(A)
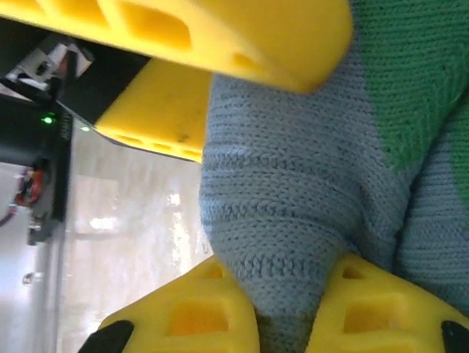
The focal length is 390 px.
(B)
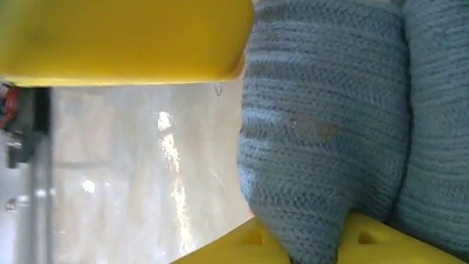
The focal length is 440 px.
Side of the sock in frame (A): right.
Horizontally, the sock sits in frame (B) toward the right.
